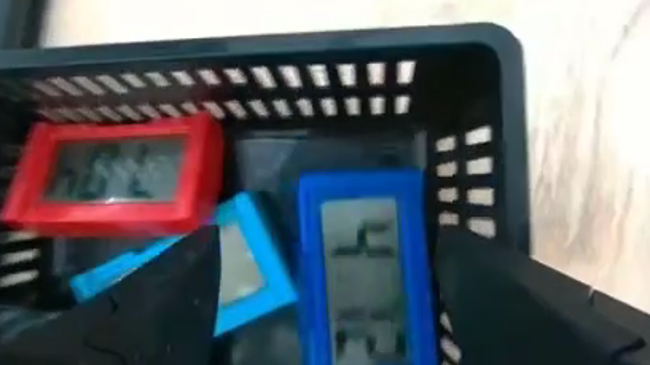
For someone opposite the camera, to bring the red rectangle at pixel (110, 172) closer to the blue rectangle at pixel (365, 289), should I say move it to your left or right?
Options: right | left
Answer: left
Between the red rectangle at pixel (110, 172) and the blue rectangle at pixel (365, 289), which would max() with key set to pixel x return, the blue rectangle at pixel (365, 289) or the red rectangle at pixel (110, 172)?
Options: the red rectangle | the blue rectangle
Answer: the blue rectangle
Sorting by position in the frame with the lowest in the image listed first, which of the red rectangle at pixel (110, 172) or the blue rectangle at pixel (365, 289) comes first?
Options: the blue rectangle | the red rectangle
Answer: the blue rectangle
